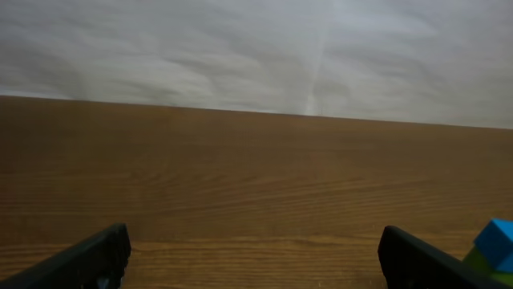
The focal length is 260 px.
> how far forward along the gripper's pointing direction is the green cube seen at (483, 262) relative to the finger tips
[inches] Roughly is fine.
3 inches
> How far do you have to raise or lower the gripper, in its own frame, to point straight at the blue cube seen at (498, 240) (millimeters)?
down: 82 millimeters
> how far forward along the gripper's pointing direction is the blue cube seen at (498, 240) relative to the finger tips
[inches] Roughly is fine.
3 inches
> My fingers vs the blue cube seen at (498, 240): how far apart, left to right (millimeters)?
right: 192 millimeters
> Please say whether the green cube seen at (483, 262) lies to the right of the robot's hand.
yes
